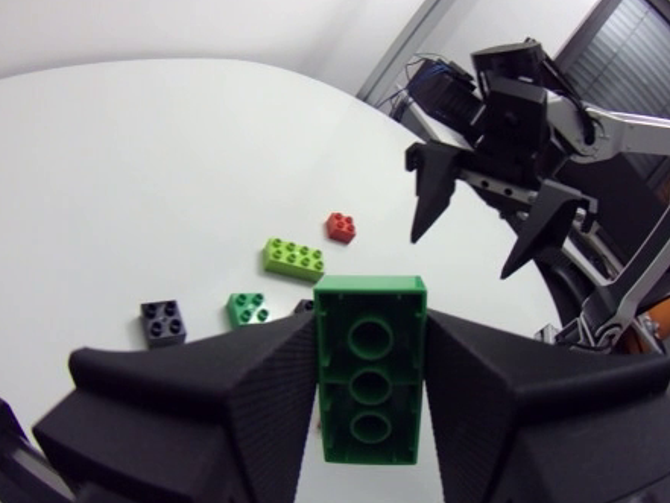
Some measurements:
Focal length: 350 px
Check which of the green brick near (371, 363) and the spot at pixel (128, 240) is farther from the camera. spot at pixel (128, 240)
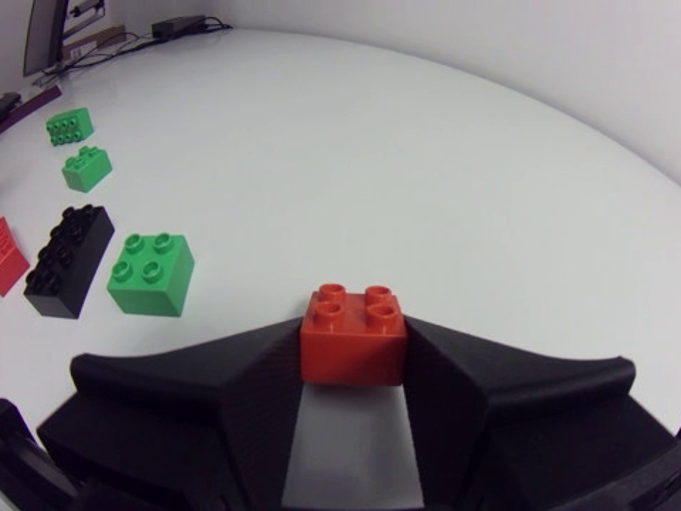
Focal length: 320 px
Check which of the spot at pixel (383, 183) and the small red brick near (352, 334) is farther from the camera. spot at pixel (383, 183)
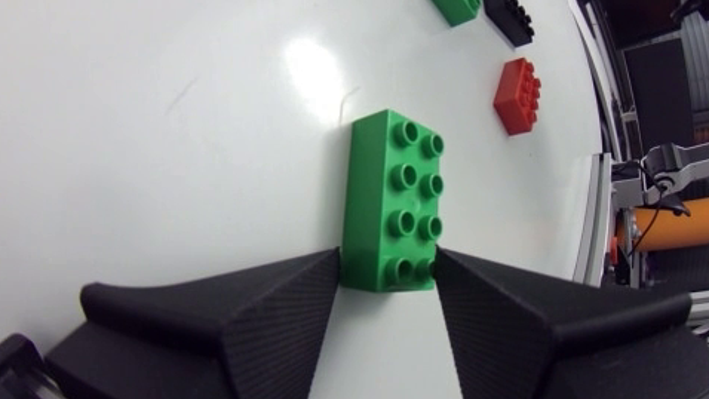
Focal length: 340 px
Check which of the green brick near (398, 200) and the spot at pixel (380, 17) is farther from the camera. spot at pixel (380, 17)
